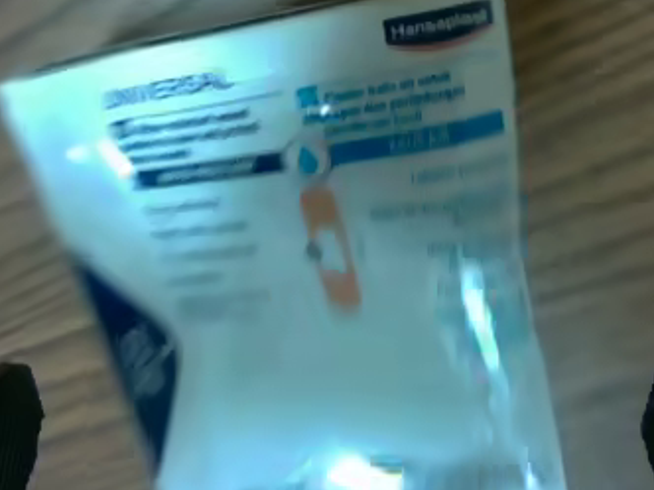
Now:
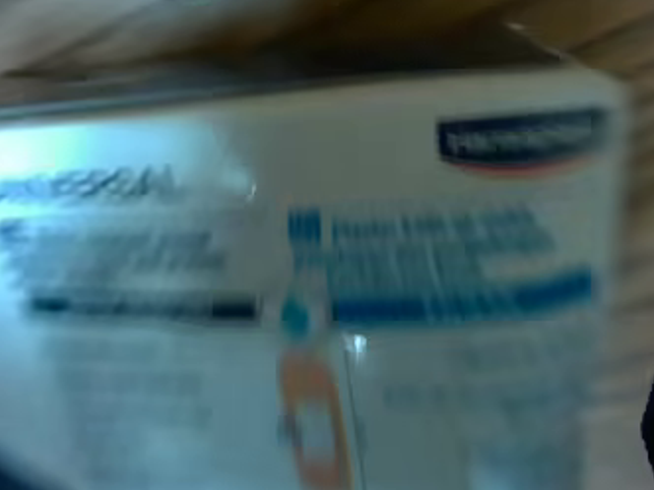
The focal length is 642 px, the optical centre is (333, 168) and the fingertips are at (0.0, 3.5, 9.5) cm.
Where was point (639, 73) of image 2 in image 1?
[584, 15]
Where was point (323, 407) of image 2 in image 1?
[331, 225]
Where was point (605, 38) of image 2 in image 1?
out of view
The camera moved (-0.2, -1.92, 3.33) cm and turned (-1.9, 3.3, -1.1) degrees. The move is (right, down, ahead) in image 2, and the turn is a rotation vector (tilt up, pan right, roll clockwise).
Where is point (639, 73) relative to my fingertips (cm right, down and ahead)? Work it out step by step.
In image 1: (584, 15)
Lens distortion: small
With the camera's turn undone = (584, 15) rotated by (1.9, -3.3, 1.1) degrees = (547, 0)
Parallax in x = 547 - 639 = -92 px
Pixels from centre = 547 - 333 = 214 px
Depth = (focal length · move right - pixels from centre · move ahead) / parallax = (642 · (-0.2) - 214 · 3.33) / (-92) = (-128.4 - 712.62) / (-92) = -841.02 / (-92) = 9.1 cm
Right of the camera = (x - centre x) · depth / focal length = (639 - 333) · 9.1 / 642 = 4.3 cm
Down from the camera = (y - centre y) · depth / focal length = (73 - 168) · 9.1 / 642 = -1.3 cm
From the fingertips = (right, down, depth) - fingertips = (4.3, -1.3, 9.1) - (0.0, 3.5, 9.5) = (4.3, -4.8, -0.4) cm
Would the fingertips close on that exact spot? no
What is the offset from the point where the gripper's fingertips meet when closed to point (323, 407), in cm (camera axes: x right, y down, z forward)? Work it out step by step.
In image 1: (331, 225)
Lens distortion: small
With the camera's turn undone = (331, 225) rotated by (1.9, -3.3, 1.1) degrees = (293, 203)
Parallax in y = 203 - 407 = -204 px
Pixels from centre = 203 - 168 = 35 px
Depth = (focal length · move down - pixels from centre · move ahead) / parallax = (642 · (-1.92) - 35 · 3.33) / (-204) = (-1232.64 - 116.55) / (-204) = -1349.19 / (-204) = 6.6 cm
Right of the camera = (x - centre x) · depth / focal length = (323 - 333) · 6.6 / 642 = -0.1 cm
Down from the camera = (y - centre y) · depth / focal length = (407 - 168) · 6.6 / 642 = 2.5 cm
From the fingertips = (right, down, depth) - fingertips = (-0.1, 2.5, 6.6) - (0.0, 3.5, 9.5) = (-0.1, -1.0, -2.9) cm
Would the fingertips close on that exact spot? no
